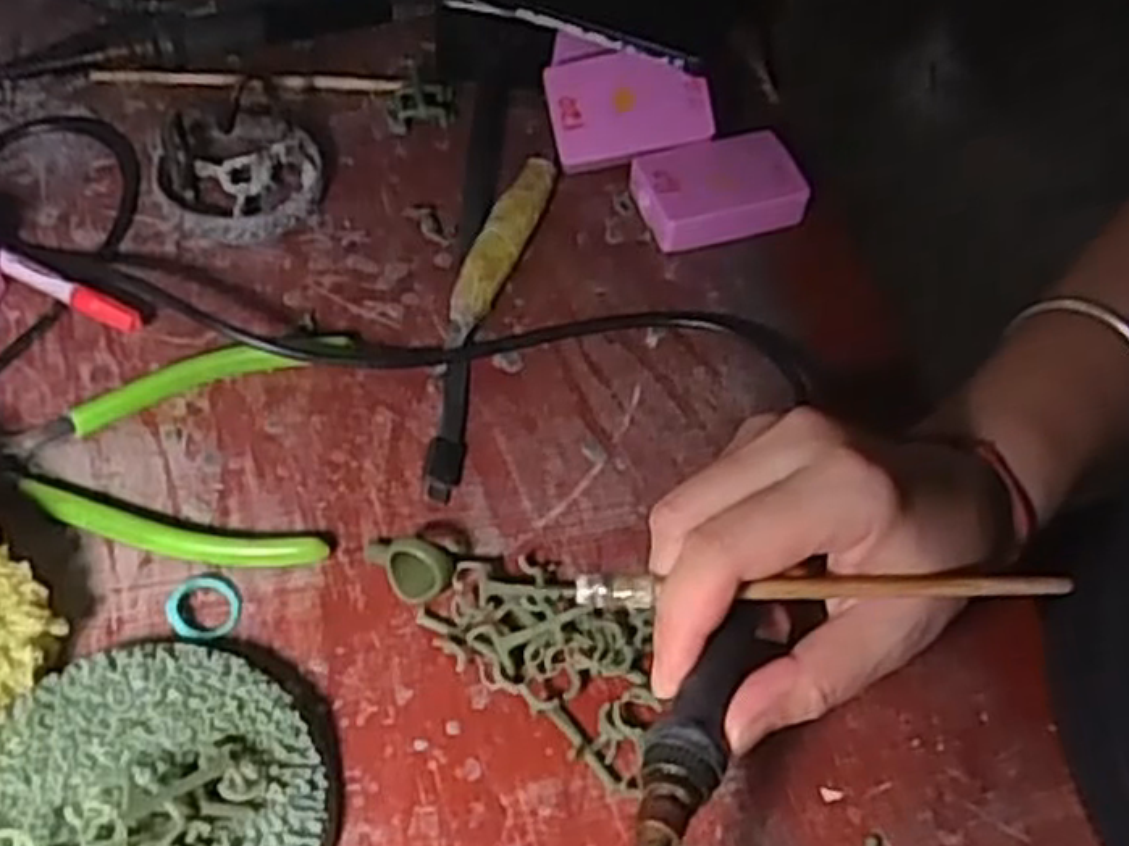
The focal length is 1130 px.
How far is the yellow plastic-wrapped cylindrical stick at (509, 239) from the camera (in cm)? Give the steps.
Edges: (548, 159), (448, 338)
Real span ~ 8.6 cm
Apparent span = sqrt((548 - 448)**2 + (338 - 159)**2) = 205 px
Distance from the camera = focal length * real span / apparent span = 1130 * 8.6 / 205 = 47.4 cm
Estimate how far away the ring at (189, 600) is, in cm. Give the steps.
Edges: (164, 607), (243, 607)
Real span ~ 2.6 cm
Apparent span = 243 - 164 = 79 px
Distance from the camera = focal length * real span / apparent span = 1130 * 2.6 / 79 = 37.2 cm
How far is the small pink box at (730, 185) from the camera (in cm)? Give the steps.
Edges: (637, 210), (801, 173)
Real span ~ 7.4 cm
Apparent span = sqrt((801 - 637)**2 + (210 - 173)**2) = 168 px
Distance from the camera = focal length * real span / apparent span = 1130 * 7.4 / 168 = 49.8 cm
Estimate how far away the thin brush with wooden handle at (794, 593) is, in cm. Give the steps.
Edges: (573, 590), (1071, 590)
Real span ~ 14.4 cm
Apparent span = 1071 - 573 = 498 px
Distance from the camera = focal length * real span / apparent span = 1130 * 14.4 / 498 = 32.7 cm
